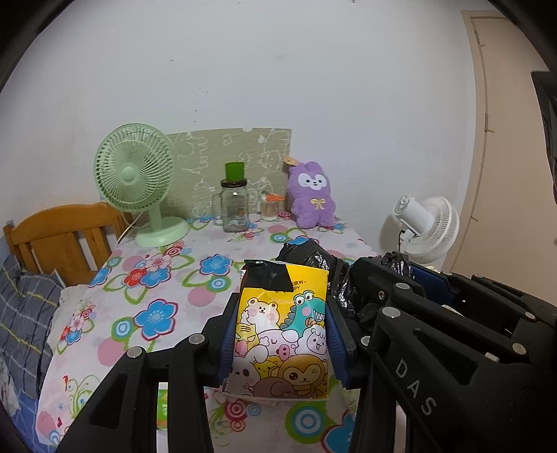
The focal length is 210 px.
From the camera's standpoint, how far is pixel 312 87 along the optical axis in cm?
55.2

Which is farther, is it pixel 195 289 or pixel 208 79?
pixel 208 79

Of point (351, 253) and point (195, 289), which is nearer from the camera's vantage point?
point (195, 289)

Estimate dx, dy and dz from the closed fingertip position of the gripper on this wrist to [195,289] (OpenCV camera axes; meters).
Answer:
(-0.160, 0.052, 0.243)

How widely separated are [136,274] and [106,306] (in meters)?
0.112

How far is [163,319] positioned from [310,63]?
788 millimetres

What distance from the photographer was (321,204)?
0.603 meters

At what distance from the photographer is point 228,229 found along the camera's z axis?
57.8cm

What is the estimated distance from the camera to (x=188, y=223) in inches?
24.92

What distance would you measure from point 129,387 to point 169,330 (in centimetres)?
28.6

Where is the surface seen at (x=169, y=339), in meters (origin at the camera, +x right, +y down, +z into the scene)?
(-0.169, 0.145, 0.270)

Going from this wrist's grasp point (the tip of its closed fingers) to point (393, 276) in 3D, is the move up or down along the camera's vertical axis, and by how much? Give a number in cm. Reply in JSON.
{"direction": "up", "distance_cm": 1.8}

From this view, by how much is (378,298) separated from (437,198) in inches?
33.38

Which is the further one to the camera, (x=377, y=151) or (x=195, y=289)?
(x=377, y=151)

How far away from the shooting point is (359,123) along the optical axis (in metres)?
0.639

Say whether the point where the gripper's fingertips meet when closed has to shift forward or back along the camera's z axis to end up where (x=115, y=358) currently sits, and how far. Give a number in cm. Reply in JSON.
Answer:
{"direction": "forward", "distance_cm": 8.5}

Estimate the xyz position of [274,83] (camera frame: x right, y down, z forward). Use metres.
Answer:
(-0.020, -0.493, 0.525)

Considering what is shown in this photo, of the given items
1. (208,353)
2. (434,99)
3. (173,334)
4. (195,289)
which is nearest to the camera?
(208,353)

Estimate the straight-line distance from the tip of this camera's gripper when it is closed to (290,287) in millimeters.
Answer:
26

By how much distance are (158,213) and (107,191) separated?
177mm

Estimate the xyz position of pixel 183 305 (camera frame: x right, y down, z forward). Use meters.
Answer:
(-0.169, 0.107, 0.337)

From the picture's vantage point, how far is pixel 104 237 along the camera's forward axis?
0.596 meters

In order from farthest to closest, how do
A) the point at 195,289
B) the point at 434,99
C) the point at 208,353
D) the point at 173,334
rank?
the point at 434,99
the point at 195,289
the point at 173,334
the point at 208,353

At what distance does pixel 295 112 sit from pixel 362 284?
0.639 meters

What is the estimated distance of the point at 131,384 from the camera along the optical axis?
1.79 inches

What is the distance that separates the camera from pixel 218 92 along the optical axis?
505 mm

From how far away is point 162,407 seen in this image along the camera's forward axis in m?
0.171
